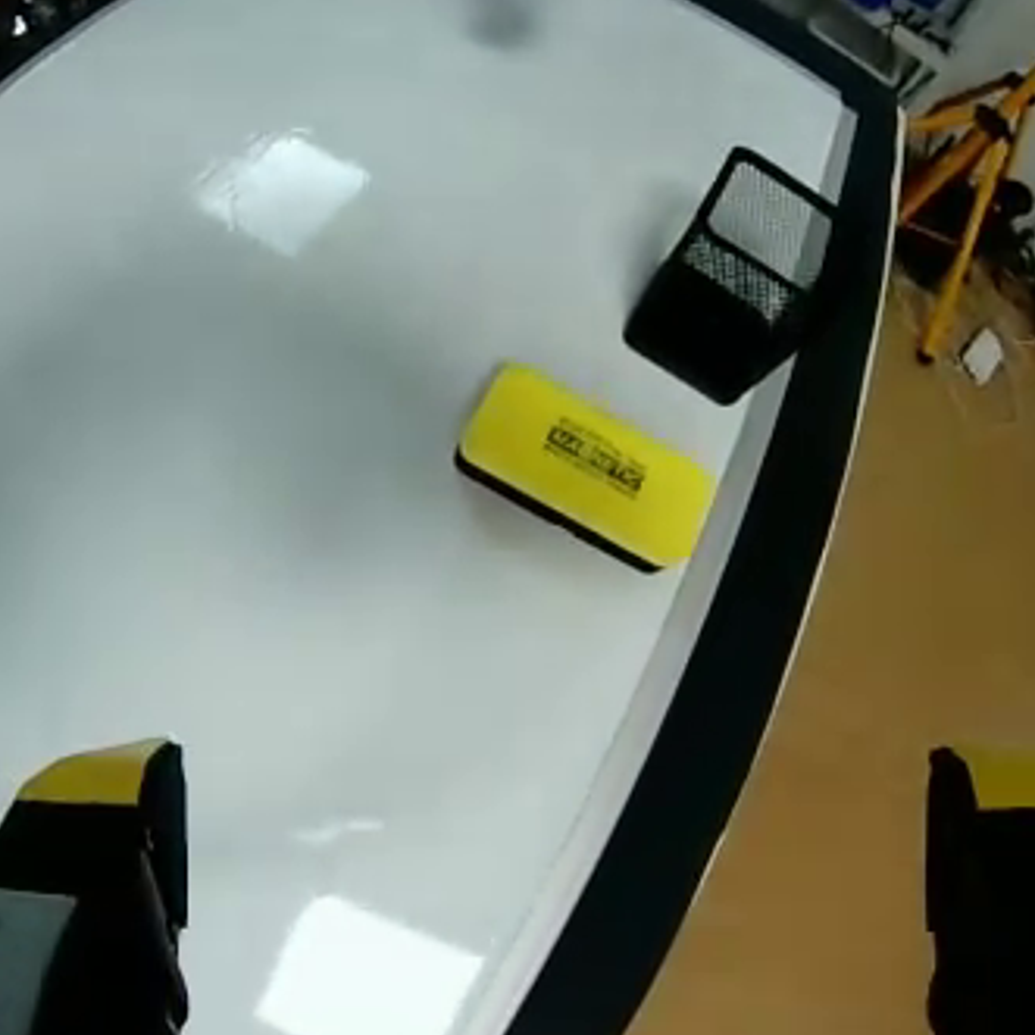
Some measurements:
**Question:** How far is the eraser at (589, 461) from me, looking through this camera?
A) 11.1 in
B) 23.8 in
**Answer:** A

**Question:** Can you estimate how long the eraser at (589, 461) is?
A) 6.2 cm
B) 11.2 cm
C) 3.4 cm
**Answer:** B

